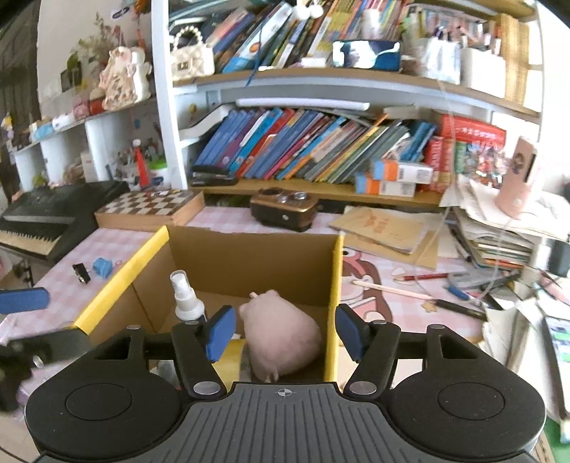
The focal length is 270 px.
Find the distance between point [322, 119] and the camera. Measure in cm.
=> 58.4 centimetres, roughly.
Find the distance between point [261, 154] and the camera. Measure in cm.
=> 65.6 centimetres, roughly.
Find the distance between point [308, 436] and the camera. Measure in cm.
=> 4.1 centimetres, roughly.
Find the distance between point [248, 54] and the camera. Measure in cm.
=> 50.7 centimetres, roughly.
